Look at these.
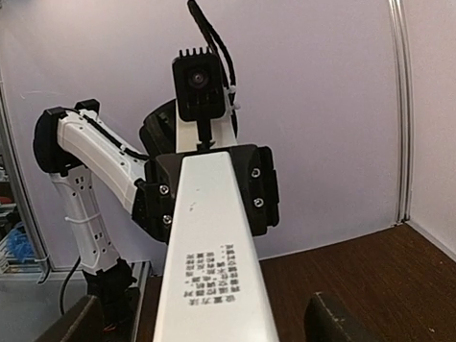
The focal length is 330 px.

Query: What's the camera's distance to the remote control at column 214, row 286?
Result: About 8.0 centimetres.
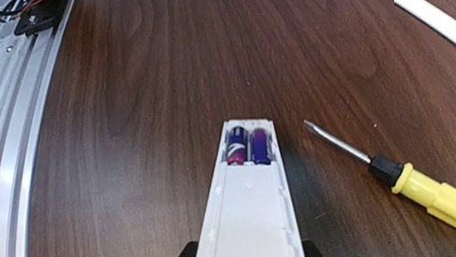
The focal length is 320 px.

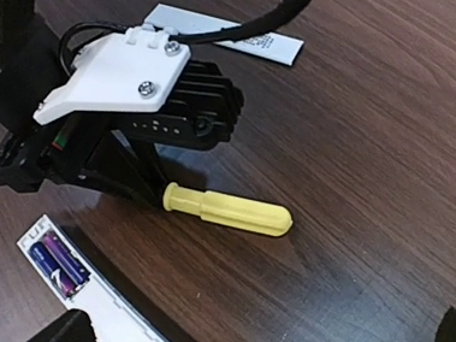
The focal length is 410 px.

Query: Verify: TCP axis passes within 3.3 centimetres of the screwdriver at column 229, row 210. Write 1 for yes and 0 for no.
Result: 0
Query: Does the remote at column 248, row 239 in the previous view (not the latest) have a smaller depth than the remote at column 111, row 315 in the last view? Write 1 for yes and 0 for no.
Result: 1
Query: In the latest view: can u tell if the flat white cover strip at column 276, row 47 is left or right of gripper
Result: Right.
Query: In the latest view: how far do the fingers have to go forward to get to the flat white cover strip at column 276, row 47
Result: About 27.1 centimetres.
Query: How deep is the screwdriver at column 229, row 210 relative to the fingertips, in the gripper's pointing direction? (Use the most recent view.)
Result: About 14.1 centimetres.
